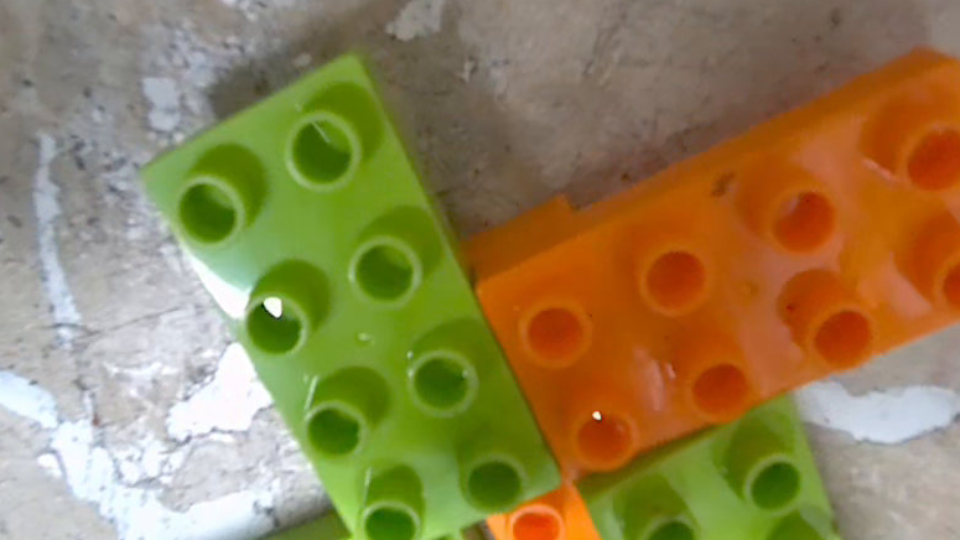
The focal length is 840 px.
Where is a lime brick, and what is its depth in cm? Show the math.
Location: (314, 233)
Endpoints: (247, 110), (462, 529)
Span in pixels = √((462 − 247)² + (529 − 110)²) = 471 px
Actual span ≈ 6.2 cm
Distance = focal length × actual span ÷ span in pixels = 840 × 6.2 ÷ 471 = 11.1 cm
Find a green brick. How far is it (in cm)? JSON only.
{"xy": [719, 526], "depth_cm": 12.0}
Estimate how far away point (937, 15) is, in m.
0.115
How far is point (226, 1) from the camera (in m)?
0.118
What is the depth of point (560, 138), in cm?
12.2
